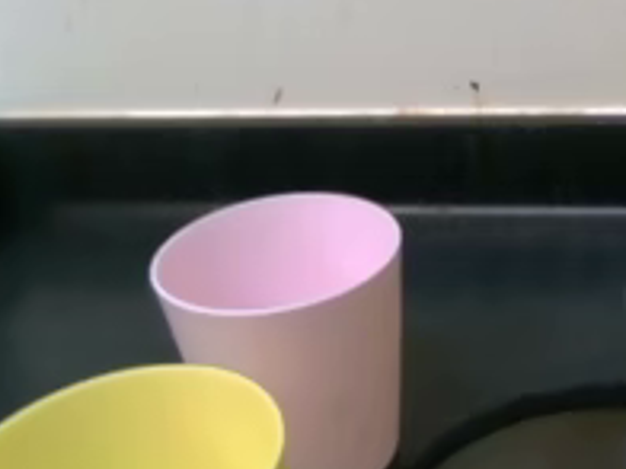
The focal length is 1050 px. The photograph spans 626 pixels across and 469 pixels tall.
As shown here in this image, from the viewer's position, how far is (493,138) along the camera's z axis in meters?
0.481

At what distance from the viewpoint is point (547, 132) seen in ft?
1.543

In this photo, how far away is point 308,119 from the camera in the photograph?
1.668ft

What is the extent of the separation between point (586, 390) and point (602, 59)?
17.0cm

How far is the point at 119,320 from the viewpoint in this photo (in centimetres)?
47.0

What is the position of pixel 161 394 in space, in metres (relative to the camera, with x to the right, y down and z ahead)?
(-0.037, 0.040, 0.279)

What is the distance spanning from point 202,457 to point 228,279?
0.300ft

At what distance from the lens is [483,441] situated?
36.3 cm

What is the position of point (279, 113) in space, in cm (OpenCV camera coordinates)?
(-1.4, -5.9, 51.8)

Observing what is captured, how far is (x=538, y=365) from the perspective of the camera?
385 millimetres

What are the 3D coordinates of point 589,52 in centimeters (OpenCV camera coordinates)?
(12.6, -8.3, 46.4)

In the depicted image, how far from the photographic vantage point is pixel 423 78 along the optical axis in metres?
0.494

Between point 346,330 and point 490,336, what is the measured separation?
0.114 m

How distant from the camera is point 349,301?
30.7cm

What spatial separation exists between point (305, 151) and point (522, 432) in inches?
7.86

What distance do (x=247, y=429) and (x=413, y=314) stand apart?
17.6 centimetres

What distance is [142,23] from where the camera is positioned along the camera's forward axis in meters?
0.527

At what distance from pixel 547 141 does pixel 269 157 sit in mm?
136
